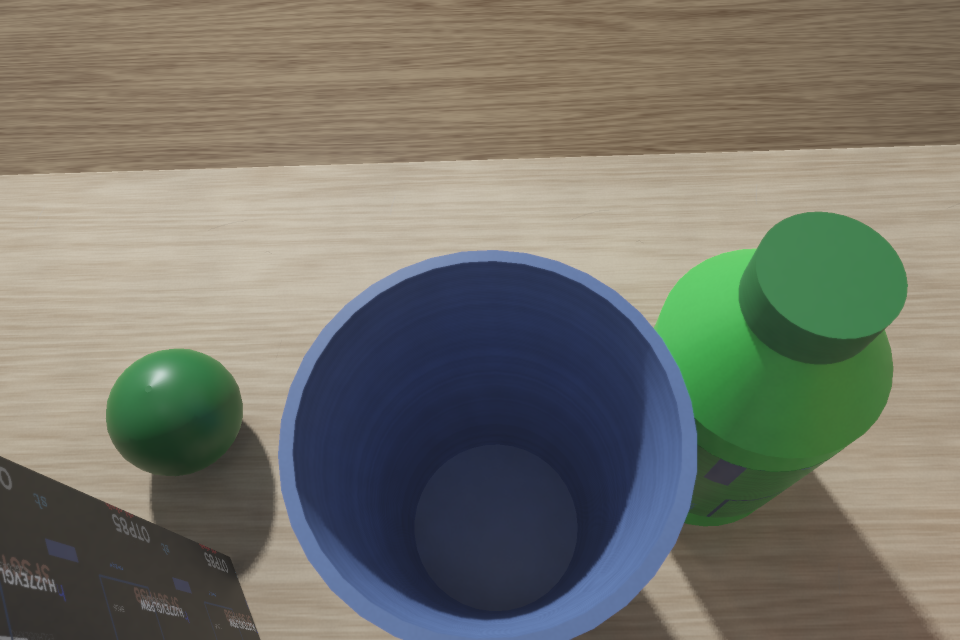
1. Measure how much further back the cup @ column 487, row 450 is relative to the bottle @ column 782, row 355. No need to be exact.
roughly 0.10 metres
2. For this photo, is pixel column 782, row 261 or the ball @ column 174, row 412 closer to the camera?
pixel column 782, row 261
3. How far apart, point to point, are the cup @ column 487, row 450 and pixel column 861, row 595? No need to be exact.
roughly 0.13 metres
